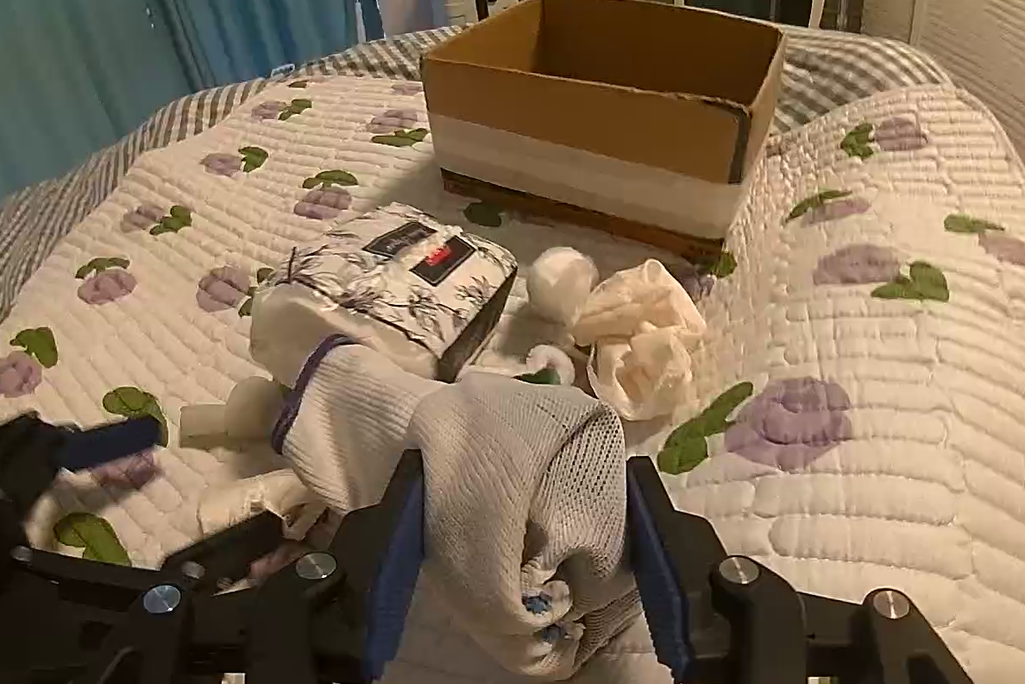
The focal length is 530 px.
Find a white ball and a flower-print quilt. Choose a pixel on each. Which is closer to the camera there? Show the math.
White ball: at (562, 276), depth ≈ 25.2 cm
Flower-print quilt: at (873, 354), depth ≈ 16.8 cm
Comparison: 16.8 < 25.2
Closer: flower-print quilt
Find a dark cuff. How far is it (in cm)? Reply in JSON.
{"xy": [310, 370], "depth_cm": 15.5}
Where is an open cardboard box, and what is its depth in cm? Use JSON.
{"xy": [597, 112], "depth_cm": 28.1}
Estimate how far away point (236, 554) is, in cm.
14.5
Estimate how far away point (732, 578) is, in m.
0.069
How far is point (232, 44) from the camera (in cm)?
175.7
